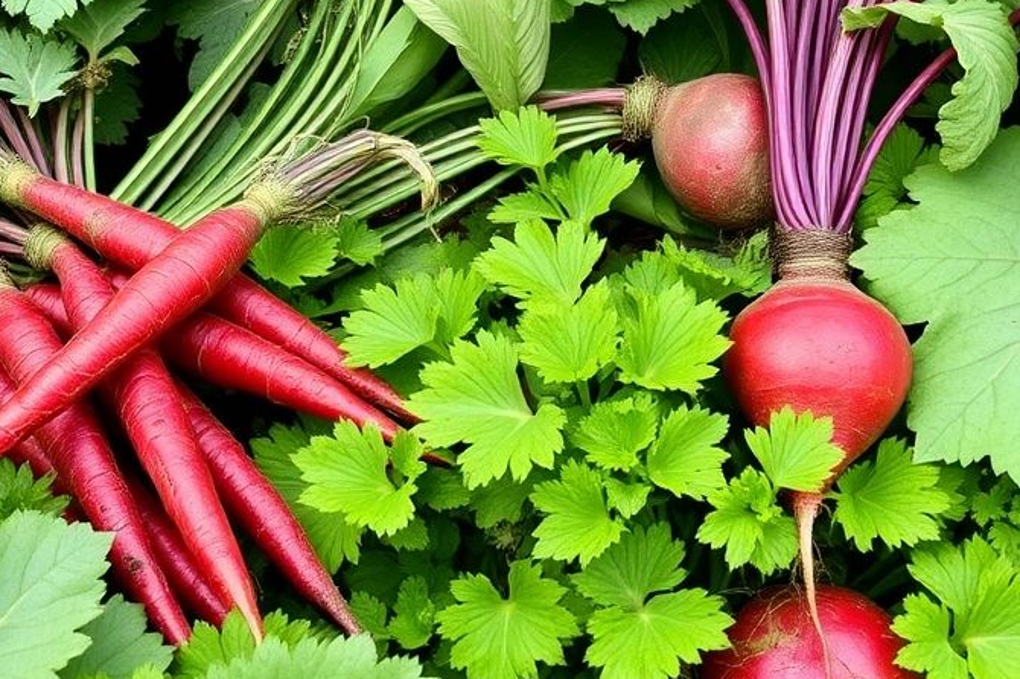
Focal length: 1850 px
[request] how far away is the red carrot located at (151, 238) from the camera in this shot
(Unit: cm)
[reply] 65.5 centimeters
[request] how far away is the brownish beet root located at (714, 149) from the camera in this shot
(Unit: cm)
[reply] 65.2 centimeters
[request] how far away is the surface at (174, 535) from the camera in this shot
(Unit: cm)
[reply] 63.5 centimeters
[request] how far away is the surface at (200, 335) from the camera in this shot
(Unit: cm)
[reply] 65.8 centimeters
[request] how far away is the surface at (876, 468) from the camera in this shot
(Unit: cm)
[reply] 61.0 centimeters
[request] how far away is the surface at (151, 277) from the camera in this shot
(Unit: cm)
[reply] 63.4 centimeters
